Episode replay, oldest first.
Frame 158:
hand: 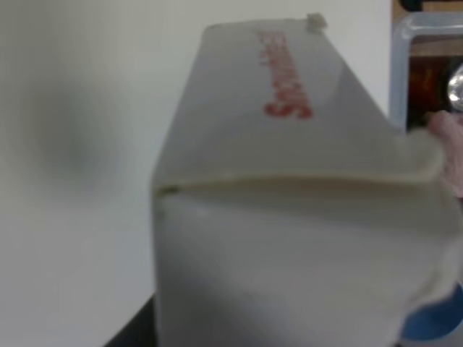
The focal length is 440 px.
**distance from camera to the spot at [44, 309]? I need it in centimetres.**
8.6 cm

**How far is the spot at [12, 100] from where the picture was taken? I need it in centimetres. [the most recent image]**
26.3 cm

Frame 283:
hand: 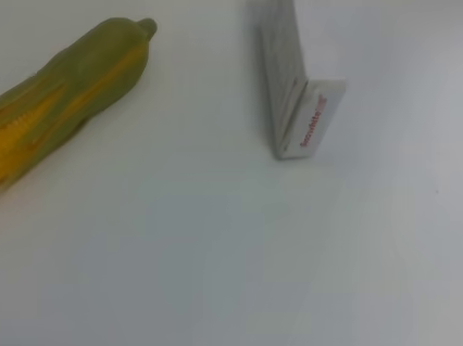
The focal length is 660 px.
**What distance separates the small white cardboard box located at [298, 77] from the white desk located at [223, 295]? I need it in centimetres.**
15.1 cm

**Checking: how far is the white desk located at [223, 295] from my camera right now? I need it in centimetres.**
41.2 cm

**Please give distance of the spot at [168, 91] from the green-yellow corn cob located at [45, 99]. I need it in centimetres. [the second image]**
10.2 cm

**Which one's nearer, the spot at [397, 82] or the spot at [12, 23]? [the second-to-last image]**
The spot at [12, 23]

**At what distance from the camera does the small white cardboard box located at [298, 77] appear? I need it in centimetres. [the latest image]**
43.9 cm

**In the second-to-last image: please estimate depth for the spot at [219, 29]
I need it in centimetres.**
28.1 cm

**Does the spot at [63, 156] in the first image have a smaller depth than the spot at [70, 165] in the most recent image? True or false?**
True

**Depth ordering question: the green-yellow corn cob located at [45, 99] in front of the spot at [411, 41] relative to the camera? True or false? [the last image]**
True

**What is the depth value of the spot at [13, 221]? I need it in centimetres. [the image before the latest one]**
27.9 cm

